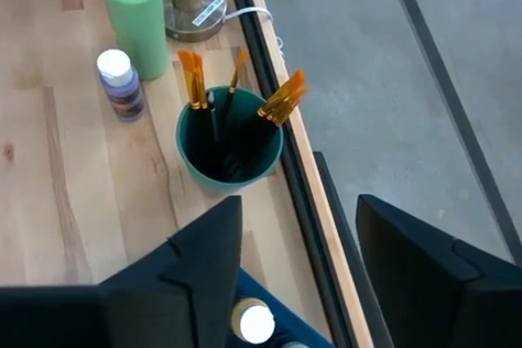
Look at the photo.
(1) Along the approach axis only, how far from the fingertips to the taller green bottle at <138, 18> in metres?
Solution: 0.240 m.
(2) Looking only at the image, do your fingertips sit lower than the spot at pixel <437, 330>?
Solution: No.
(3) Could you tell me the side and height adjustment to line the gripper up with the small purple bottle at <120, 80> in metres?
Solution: 0.148 m to the left and 0.004 m up.
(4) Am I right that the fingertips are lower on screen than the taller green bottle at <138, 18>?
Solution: Yes.
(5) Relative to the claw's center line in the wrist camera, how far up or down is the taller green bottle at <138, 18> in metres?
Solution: 0.057 m up.
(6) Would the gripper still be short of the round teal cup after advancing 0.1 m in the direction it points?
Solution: Yes.
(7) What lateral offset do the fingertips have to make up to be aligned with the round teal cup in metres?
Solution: 0.054 m to the left.
